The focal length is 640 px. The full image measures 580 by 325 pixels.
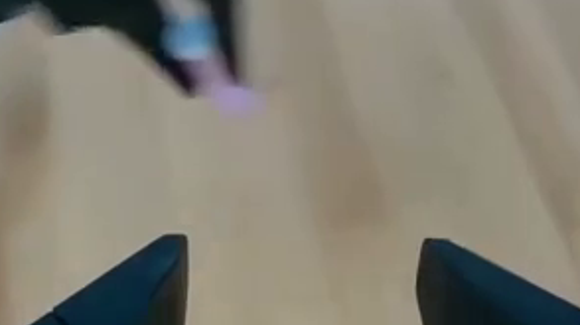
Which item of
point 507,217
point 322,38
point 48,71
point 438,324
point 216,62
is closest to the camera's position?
point 438,324

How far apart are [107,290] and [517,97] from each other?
0.40 metres

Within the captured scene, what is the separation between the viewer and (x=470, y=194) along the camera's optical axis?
0.42m

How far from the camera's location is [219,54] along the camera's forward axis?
0.31 meters

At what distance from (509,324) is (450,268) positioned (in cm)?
1.6

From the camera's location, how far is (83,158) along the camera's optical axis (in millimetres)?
491

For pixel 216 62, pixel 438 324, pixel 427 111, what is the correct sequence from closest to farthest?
pixel 438 324 < pixel 216 62 < pixel 427 111

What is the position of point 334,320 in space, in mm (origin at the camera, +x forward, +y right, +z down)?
(405, 27, 99)

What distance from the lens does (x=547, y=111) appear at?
425 millimetres

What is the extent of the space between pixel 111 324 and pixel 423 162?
37.5 centimetres

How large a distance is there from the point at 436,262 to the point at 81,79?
0.47 meters

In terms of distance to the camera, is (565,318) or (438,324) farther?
(438,324)

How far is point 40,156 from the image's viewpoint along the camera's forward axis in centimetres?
50.1

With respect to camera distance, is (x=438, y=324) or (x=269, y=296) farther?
(x=269, y=296)

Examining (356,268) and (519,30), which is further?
(519,30)

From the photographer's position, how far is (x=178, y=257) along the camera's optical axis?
9.6 cm

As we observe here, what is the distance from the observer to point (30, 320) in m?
0.45

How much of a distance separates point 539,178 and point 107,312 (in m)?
0.38

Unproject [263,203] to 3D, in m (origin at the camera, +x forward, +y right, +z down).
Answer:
(0.444, -0.019, 0.029)

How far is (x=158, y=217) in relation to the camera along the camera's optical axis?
45.9 centimetres

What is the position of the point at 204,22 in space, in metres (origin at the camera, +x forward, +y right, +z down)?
(0.297, -0.041, -0.066)

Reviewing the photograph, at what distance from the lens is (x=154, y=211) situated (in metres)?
0.46

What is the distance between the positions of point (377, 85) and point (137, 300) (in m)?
0.40
